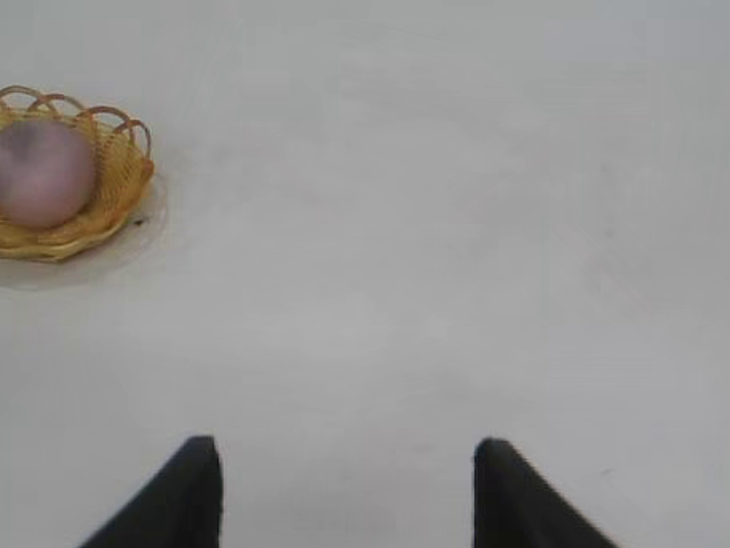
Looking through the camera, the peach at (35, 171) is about 0.429 metres away.
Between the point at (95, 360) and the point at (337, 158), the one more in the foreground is the point at (95, 360).
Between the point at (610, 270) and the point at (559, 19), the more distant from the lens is the point at (559, 19).
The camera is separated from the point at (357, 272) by 0.425 metres.
